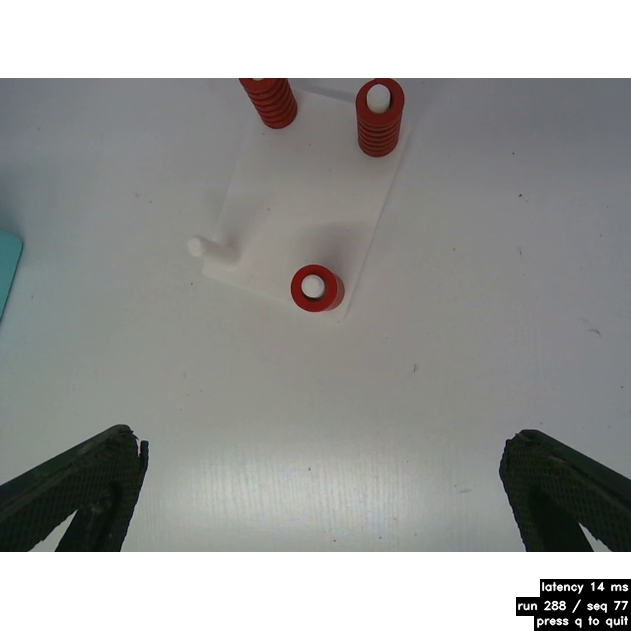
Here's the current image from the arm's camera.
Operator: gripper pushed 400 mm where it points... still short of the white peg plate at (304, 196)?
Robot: Nope.
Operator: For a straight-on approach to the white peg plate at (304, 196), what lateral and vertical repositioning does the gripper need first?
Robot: You'd go 10 mm to the left and 22 mm up.
